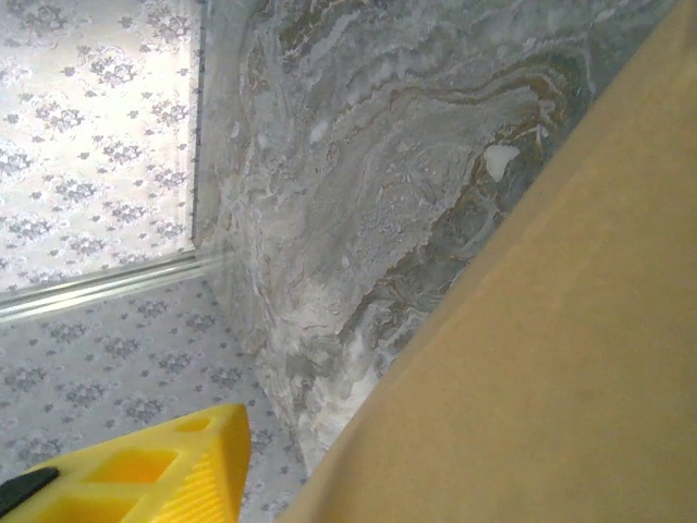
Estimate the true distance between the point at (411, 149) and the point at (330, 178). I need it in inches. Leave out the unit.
4.0

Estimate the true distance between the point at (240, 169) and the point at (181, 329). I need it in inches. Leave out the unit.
14.0

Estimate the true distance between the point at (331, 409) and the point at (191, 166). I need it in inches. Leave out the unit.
17.1

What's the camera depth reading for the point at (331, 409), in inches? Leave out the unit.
18.7

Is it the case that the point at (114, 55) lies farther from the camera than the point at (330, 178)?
Yes.

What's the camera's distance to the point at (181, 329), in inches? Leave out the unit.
29.0

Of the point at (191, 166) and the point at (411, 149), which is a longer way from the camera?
point at (191, 166)

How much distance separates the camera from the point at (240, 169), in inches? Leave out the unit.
20.4

